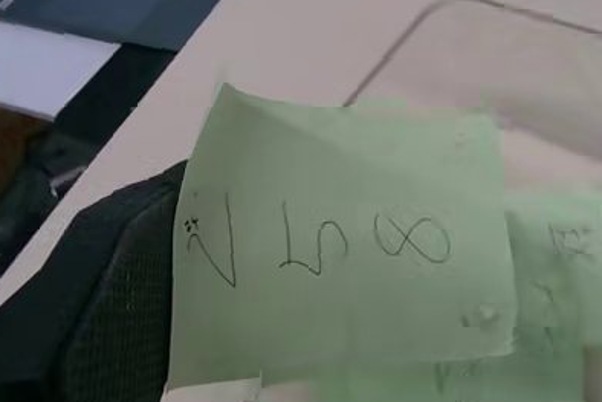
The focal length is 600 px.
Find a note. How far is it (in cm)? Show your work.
Position in the image: (343, 231)
Endpoints: (174, 239), (501, 208)
Size in pixels = √((501 − 174)² + (239 − 208)²) = 328 px
Real size ≈ 5.4 cm
Distance = focal length × real size ÷ size in pixels = 600 × 5.4 ÷ 328 = 9.9 cm
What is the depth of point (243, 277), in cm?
8.7
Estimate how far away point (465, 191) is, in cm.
10.3
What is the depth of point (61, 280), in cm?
6.4
